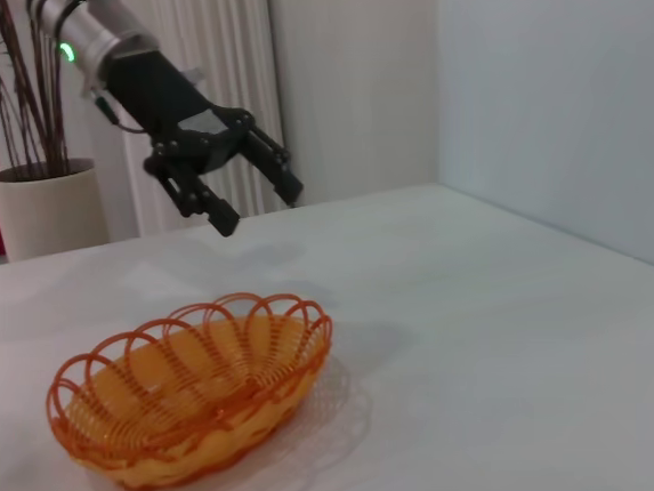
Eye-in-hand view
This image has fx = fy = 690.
Could you work out the distance between the surface at (344, 466) and the white curtain near (206, 33), in centimetres? Roughly is fine. Format: JSON
Answer:
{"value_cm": 142}
Range to the potted plant near (45, 204), in centimetres? Roughly is fine. Format: JSON
Answer:
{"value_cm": 189}
Looking at this photo, would you say the basket near (263, 364) is nearer to the camera than the white curtain near (206, 33)? Format: JSON
Answer:
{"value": true}
What's the distance between the basket near (263, 364) and the potted plant near (45, 204), in centimetres? Roughly is fine. Format: JSON
Answer:
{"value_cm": 160}
